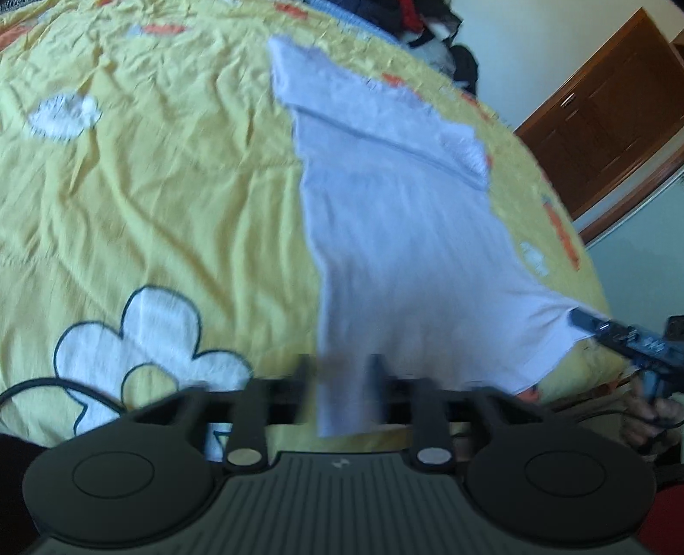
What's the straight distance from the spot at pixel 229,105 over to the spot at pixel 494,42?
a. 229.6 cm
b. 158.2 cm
a
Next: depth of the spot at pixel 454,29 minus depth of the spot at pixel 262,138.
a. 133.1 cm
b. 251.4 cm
a
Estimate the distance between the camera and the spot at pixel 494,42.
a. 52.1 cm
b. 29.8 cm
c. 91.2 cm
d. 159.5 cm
d
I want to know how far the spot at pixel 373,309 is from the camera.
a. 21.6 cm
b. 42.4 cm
a
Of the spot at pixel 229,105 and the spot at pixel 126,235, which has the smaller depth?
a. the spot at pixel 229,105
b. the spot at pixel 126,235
b
